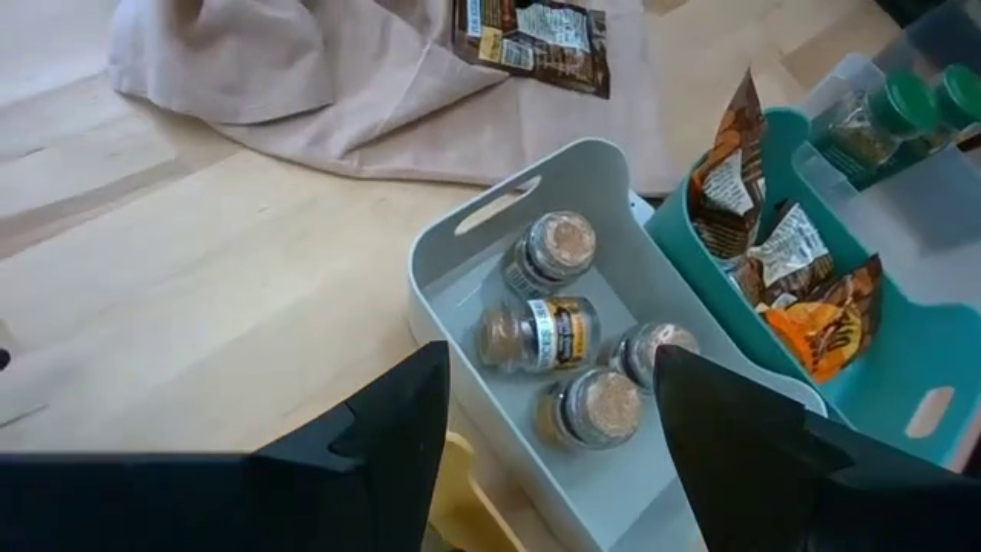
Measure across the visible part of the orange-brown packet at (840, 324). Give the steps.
True size ≈ 5.5 cm
Endpoints: (821, 287), (857, 357)
Size in the image = √((857 − 821)² + (357 − 287)²) = 79 px
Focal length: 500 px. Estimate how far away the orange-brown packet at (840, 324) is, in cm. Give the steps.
Depth = focal length × true size / size in the image = 500 × 5.5 / 79 = 34.8 cm
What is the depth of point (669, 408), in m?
0.097
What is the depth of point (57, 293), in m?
0.241
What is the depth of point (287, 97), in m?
0.292
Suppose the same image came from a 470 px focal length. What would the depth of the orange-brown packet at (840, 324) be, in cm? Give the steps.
Depth = focal length × true size / size in the image = 470 × 5.5 / 79 = 32.7 cm
